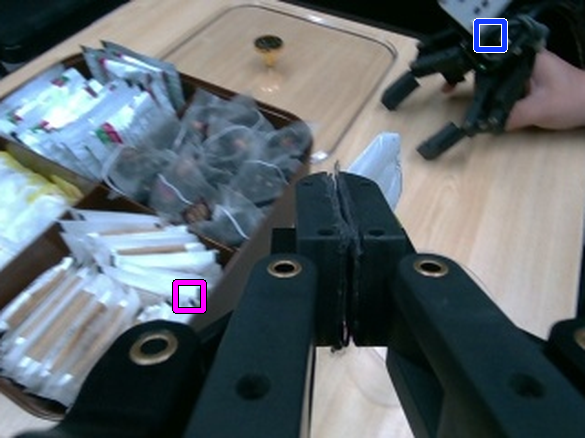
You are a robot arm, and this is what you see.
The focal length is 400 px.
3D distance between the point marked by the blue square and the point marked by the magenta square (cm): 30
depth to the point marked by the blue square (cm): 31
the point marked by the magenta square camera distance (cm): 24
